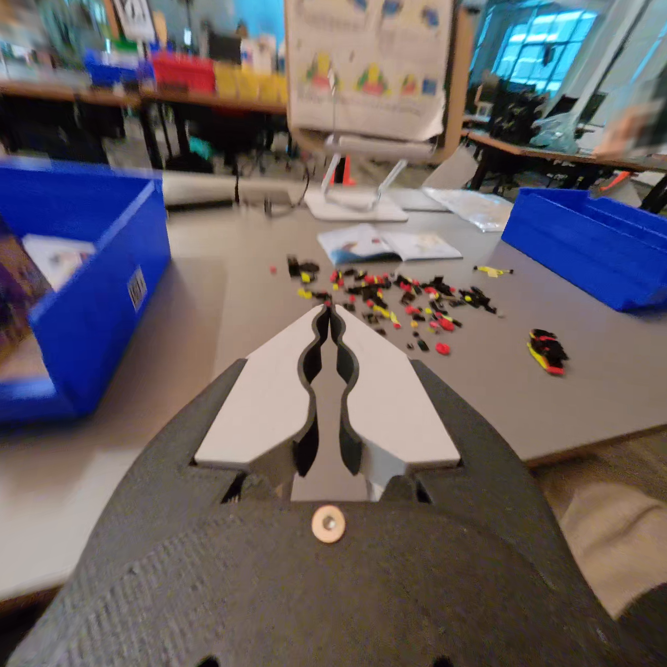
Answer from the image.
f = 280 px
Estimate the camera's range to the grey table located at (223, 288). -> 36.8 centimetres
I need to know: is point (597, 389) over 69 centimetres from the camera? True or false? -> false
At what distance from the camera does the white stand located at (356, 207) appear? -> 63.4 centimetres
